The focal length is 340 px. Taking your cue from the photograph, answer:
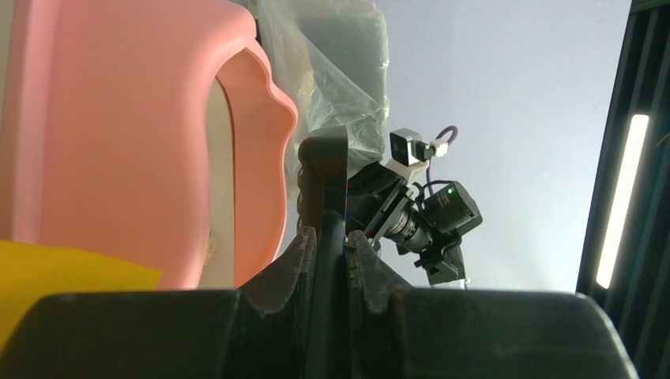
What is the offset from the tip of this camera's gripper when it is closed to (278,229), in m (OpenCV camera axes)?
(-0.061, 0.024, 0.235)

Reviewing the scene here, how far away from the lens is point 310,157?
18.0cm

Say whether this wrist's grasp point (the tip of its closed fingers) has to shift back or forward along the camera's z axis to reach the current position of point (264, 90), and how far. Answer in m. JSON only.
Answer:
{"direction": "forward", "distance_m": 0.177}

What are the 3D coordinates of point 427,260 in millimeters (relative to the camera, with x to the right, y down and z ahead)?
(135, 100, 499)

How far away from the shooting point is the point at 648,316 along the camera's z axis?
9.097 ft

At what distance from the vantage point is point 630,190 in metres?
2.763

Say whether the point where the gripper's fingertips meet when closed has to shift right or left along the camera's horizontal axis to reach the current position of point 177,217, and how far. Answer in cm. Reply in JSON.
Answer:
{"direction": "left", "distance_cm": 6.9}

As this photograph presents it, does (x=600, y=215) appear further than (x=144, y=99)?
Yes

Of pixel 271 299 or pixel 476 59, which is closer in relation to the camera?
pixel 271 299

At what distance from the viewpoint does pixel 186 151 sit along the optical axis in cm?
15.8

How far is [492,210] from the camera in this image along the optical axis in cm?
97.3

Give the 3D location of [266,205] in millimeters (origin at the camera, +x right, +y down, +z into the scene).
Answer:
(-78, 16, 392)

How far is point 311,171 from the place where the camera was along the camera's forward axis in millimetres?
179

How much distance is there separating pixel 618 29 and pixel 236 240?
3.415 feet

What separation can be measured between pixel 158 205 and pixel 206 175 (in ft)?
0.083

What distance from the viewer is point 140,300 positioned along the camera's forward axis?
0.034m

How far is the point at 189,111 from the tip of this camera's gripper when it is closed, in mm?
87

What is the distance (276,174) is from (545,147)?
845 mm

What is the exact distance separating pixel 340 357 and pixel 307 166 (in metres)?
0.114

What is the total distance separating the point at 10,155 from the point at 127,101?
0.048 meters

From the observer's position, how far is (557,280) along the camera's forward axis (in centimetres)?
103.9

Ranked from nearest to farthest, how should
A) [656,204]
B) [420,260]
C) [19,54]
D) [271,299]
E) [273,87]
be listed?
[271,299]
[19,54]
[273,87]
[420,260]
[656,204]

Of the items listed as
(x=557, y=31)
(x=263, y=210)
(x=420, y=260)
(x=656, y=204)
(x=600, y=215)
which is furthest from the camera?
(x=600, y=215)

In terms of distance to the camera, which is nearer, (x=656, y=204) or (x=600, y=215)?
(x=656, y=204)

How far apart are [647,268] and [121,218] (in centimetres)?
376.2

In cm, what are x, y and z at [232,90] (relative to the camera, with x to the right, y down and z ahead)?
(-10.8, -10.8, 36.1)

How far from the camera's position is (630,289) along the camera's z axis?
2.794m
